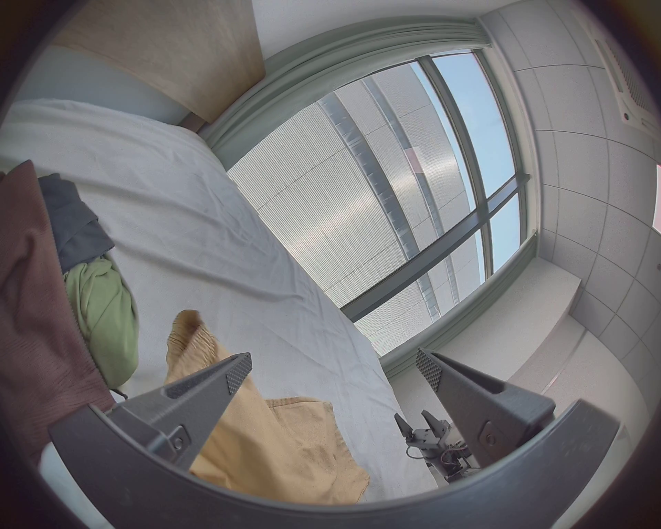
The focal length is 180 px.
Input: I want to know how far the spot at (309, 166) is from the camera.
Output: about 962 mm
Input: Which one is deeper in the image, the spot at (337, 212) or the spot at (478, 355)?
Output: the spot at (478, 355)
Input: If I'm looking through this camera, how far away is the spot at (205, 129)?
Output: about 646 mm
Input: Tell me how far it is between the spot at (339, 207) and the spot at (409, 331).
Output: about 1368 mm
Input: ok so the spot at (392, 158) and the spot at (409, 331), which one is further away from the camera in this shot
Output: the spot at (409, 331)
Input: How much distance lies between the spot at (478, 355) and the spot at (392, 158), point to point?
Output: about 2079 mm
